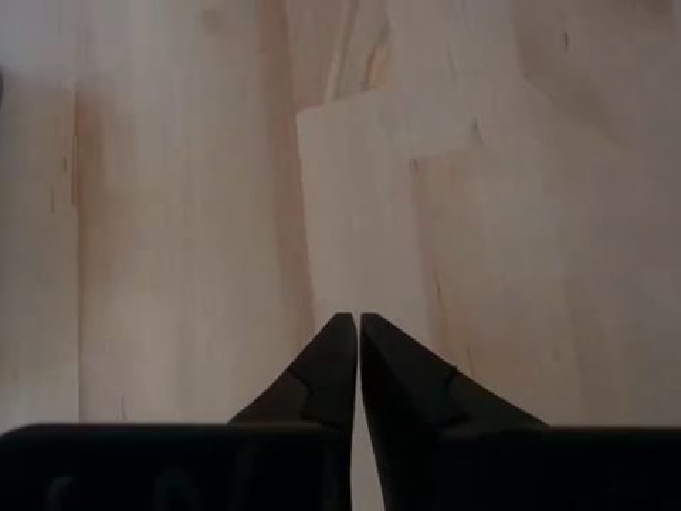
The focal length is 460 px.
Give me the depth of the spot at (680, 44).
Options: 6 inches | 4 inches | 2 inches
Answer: 6 inches
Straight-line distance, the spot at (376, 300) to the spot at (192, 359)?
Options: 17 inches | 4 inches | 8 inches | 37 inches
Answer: 4 inches
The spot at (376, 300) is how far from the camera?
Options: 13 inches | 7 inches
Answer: 7 inches
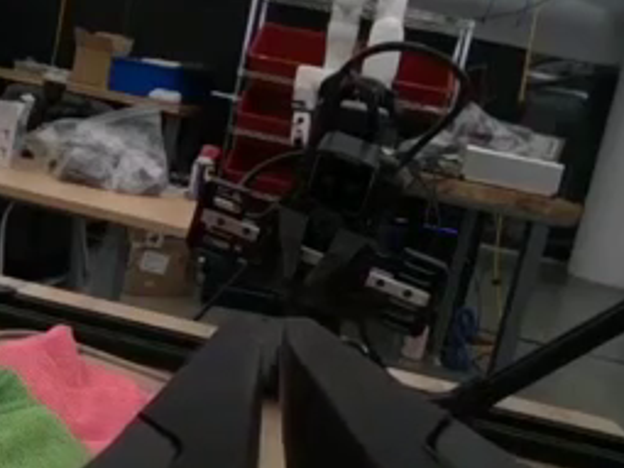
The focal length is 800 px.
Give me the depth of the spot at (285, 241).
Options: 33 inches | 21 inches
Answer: 21 inches
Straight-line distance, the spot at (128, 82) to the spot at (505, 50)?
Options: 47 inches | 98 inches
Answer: 98 inches
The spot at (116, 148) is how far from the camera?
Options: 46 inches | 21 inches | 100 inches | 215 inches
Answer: 100 inches
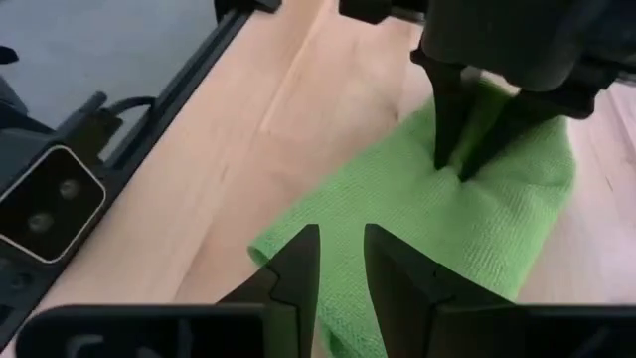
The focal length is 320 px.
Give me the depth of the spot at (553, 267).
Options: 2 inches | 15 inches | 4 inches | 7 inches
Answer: 7 inches
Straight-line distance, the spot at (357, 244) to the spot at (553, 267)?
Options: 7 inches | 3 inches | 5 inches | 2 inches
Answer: 5 inches
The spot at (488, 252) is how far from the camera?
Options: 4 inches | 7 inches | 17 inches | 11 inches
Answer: 7 inches
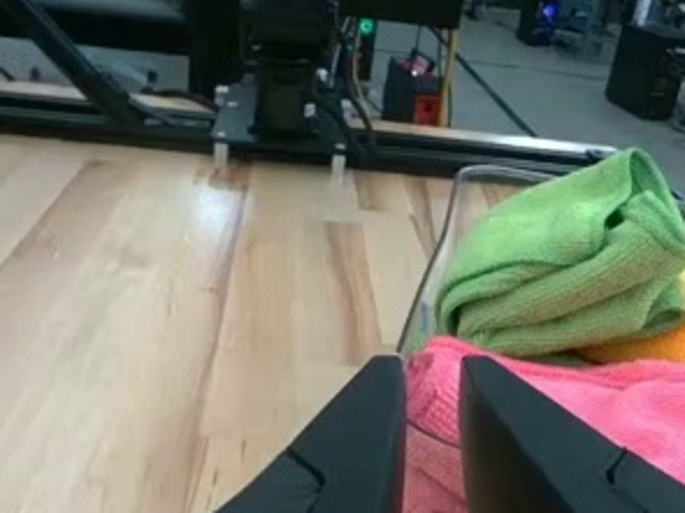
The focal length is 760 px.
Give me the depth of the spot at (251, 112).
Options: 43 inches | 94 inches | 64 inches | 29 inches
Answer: 29 inches
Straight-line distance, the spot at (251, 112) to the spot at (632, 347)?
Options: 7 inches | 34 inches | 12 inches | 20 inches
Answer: 20 inches
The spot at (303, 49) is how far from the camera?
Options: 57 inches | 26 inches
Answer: 26 inches
